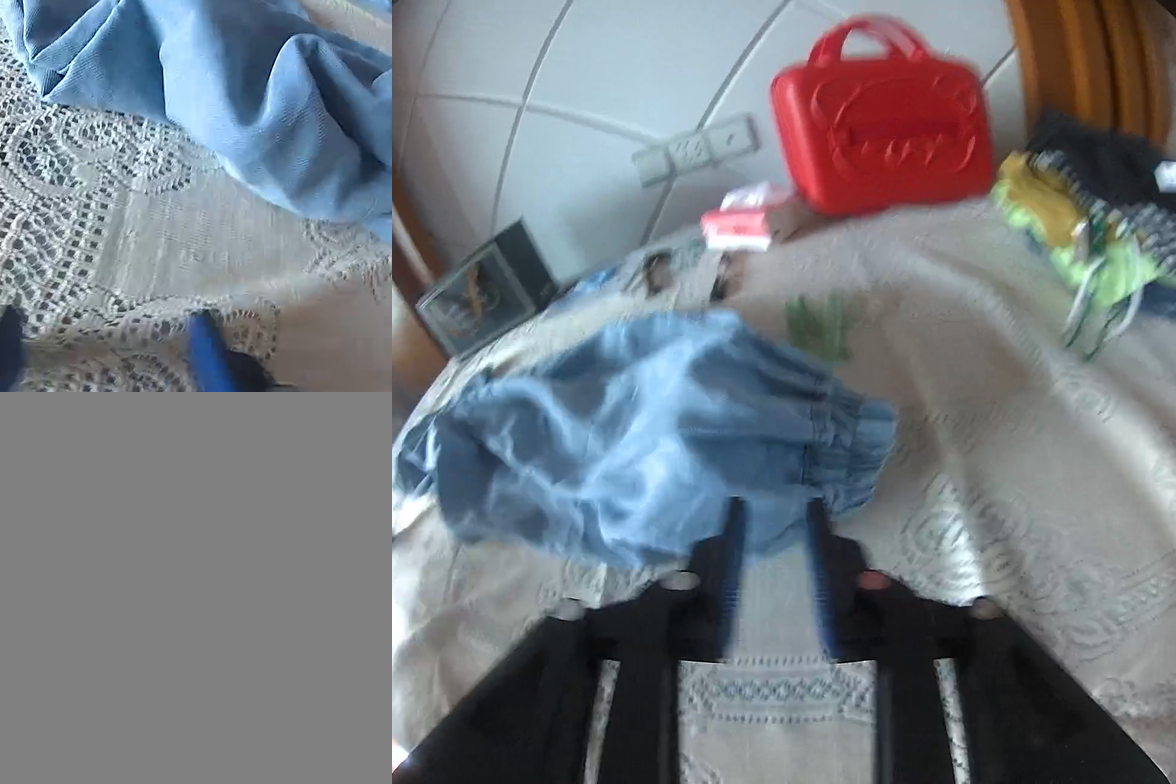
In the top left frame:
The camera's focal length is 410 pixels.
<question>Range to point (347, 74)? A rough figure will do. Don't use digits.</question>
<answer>One hundred seventy-four millimetres</answer>
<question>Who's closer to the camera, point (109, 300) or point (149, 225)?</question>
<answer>Point (109, 300)</answer>
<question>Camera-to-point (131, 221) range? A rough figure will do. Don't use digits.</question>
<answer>One hundred fifty-six millimetres</answer>
